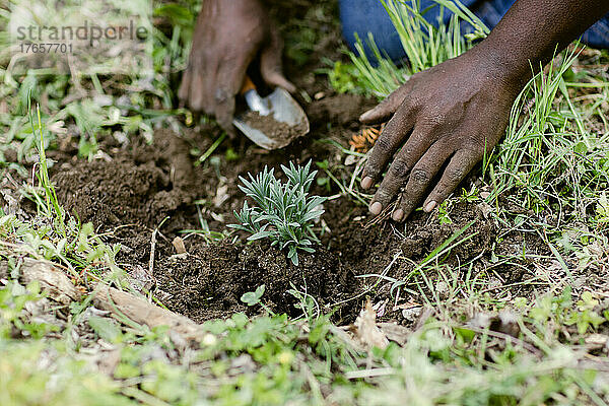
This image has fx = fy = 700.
Side to side, the width of the silver-green foliage at column 281, row 209 is about 0.098 m.
The width of the metal trowel at column 278, row 114 is 0.088 m.
The camera sees the metal trowel at column 278, row 114 at a depth of 0.801 m.
